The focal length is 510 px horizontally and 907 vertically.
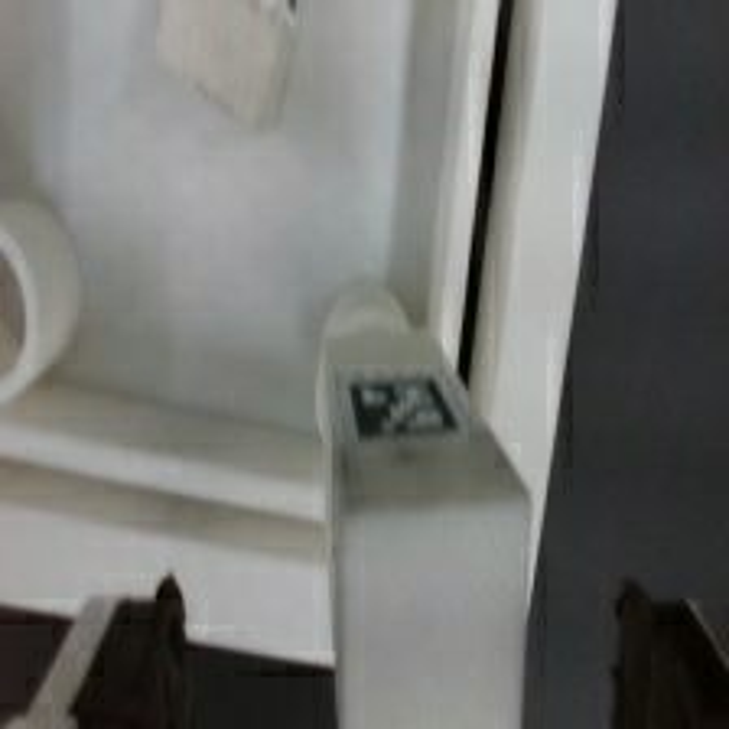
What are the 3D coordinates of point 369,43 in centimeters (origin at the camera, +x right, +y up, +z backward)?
(0.0, 5.6, -16.3)

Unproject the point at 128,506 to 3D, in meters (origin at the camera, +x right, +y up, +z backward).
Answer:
(-0.073, -0.025, -0.157)

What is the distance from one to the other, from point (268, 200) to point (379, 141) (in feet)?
0.124

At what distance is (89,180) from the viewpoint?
0.546ft

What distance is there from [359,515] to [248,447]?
0.100 meters

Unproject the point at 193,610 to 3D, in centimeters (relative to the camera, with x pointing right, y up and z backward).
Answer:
(-5.5, -4.4, -16.0)

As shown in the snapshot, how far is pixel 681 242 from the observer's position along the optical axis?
0.592 feet

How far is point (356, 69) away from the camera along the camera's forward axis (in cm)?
16.5

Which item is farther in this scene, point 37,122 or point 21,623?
point 21,623

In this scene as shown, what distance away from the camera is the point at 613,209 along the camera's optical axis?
177mm

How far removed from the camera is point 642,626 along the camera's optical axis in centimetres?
7.8

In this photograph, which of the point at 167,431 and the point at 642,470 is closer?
the point at 167,431

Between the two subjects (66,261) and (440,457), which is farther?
(66,261)

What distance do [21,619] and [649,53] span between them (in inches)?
9.75

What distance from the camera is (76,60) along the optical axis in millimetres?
161

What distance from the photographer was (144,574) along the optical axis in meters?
0.159

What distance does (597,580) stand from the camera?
0.654 ft

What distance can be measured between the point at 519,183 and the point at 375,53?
5.2 cm

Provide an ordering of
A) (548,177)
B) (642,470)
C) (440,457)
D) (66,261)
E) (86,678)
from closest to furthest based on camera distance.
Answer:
(86,678)
(440,457)
(548,177)
(66,261)
(642,470)

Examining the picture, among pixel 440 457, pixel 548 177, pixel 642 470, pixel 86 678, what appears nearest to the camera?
pixel 86 678

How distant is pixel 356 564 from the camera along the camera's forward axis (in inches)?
3.02

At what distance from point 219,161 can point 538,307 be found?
0.103 m

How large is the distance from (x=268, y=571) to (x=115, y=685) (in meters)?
0.093
